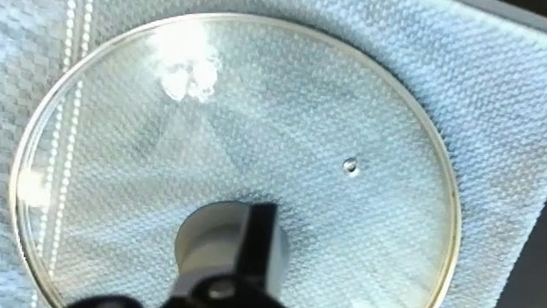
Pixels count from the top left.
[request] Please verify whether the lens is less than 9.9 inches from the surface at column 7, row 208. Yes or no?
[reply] no
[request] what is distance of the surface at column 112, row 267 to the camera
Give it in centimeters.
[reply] 42.4 centimeters
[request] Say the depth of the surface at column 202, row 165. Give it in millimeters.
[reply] 391 millimeters
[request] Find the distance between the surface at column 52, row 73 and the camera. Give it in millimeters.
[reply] 379 millimeters
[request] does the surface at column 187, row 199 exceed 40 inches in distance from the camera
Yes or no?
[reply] no
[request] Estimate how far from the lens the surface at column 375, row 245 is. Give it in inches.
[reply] 15.5 inches
